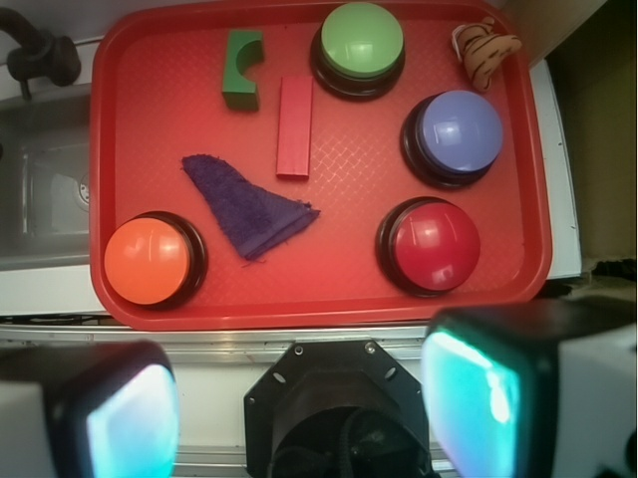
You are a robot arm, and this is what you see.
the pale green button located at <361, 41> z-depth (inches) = 11
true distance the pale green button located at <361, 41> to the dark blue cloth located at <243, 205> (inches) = 7
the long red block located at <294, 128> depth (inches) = 11
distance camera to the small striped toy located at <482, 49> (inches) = 11
